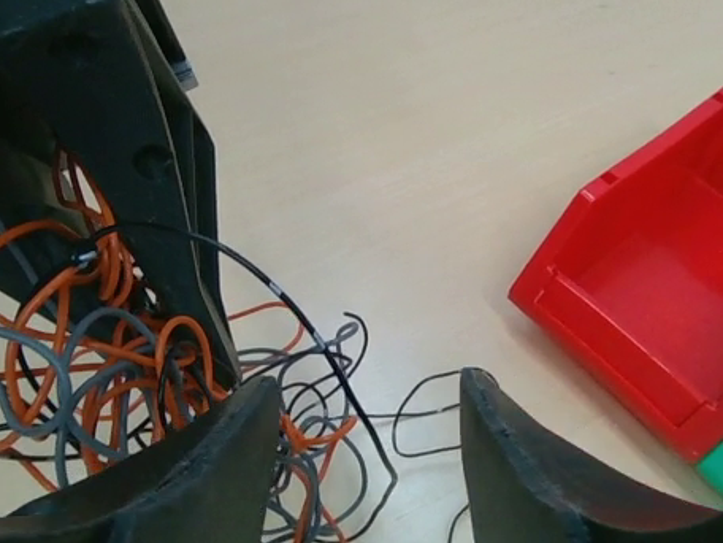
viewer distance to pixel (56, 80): 0.113 meters.
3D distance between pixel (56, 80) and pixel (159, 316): 0.068 meters.
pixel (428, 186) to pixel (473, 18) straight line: 0.178 meters.
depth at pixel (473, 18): 0.497 meters.
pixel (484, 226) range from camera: 0.384 meters.
